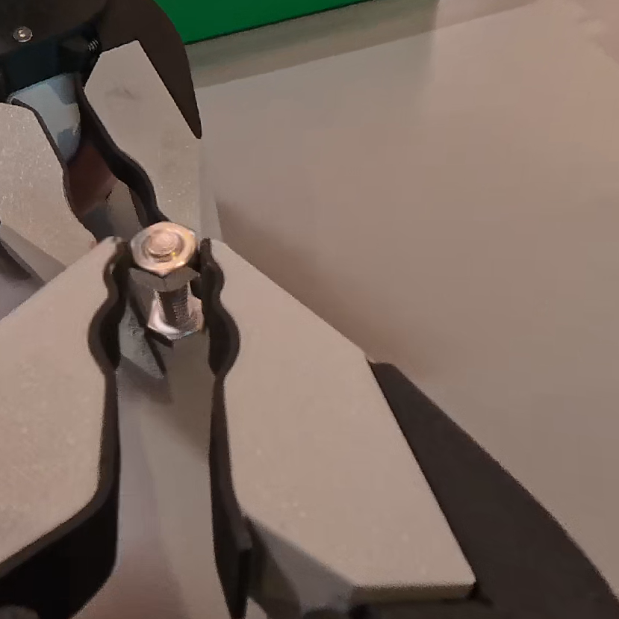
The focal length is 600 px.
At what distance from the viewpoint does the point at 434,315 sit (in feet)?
0.87

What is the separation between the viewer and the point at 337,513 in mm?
74

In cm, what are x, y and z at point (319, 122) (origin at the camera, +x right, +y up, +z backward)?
(0.3, 10.3, -33.9)

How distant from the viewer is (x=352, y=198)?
11.97 inches

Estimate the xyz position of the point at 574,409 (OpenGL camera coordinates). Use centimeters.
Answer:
(8.9, -3.5, -24.3)

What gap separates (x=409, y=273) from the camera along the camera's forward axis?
0.28 meters

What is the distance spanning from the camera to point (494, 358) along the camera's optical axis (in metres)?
0.25

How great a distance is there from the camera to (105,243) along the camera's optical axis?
0.12m

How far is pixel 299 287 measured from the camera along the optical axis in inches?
10.50

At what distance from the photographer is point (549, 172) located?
1.063 ft

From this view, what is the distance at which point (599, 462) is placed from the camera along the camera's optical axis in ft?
0.76
